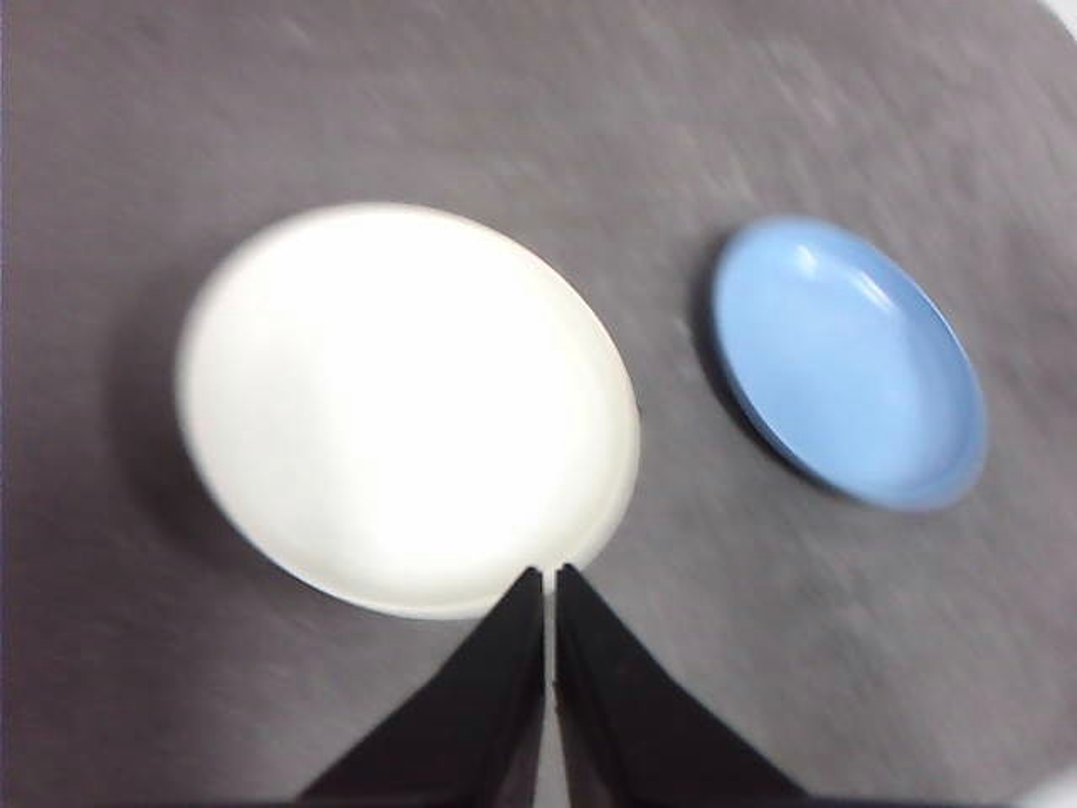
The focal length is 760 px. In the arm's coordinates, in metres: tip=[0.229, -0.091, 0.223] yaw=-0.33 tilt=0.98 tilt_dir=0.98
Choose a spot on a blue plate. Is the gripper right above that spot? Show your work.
Blue plate: pixel (850, 362)
Where the gripper would land: (355, 769)
Gap right in the image ≈ 0.283 m
Gap up in the image ≈ 0.250 m
Image right, in the arm's axes = (cos(yaw), sin(yaw)) = (cos(-0.33), sin(-0.33)) = (0.946, -0.324)
Image up, in the arm's axes = (-sin(yaw), cos(yaw)) = (0.324, 0.946)
Move = gap right × image right + gap up × image up = 0.283 × (0.946, -0.324) + 0.250 × (0.324, 0.946) = (0.349, 0.145) m
New position = tip + move = (0.229, -0.091) + (0.349, 0.145) = (0.578, 0.054) m
Distance to move = √(0.349² + 0.145²) = 0.378 m
Lined up (within 0.02 m)? 0.378 ≥ 0.02, so no
